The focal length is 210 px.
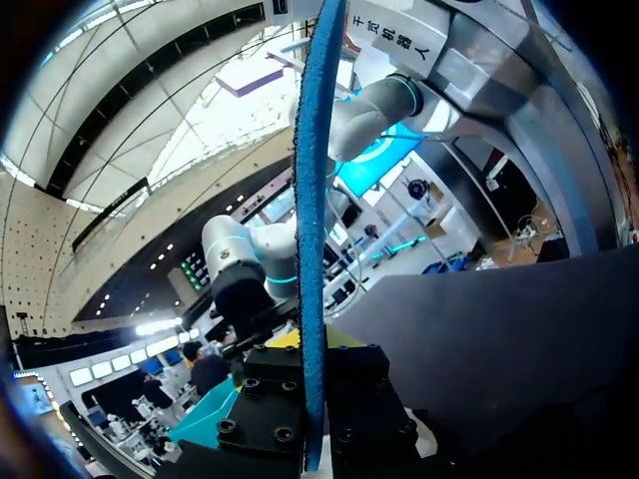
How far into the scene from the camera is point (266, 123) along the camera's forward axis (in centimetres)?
486.7

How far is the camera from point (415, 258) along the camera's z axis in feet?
10.96

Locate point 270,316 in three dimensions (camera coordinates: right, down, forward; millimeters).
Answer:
(-62, 95, 261)

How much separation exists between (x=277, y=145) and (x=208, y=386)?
583.8cm

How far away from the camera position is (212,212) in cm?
557.2

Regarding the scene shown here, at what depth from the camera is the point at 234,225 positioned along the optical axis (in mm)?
407

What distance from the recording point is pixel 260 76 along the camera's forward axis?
1.60 meters

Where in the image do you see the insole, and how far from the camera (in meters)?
(312, 200), 0.052 meters

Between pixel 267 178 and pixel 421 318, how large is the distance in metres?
6.15

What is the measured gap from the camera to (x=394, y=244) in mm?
4803

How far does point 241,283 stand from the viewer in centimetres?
23.1

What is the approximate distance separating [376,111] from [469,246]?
182.4 centimetres

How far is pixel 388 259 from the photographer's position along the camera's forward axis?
4942 millimetres

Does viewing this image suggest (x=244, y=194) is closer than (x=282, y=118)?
No

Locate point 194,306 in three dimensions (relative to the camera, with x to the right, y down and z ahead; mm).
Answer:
(-3810, 1924, 5536)

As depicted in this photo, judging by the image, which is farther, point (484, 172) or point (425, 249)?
point (425, 249)

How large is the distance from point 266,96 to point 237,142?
152.1cm

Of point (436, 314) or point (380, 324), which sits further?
point (380, 324)
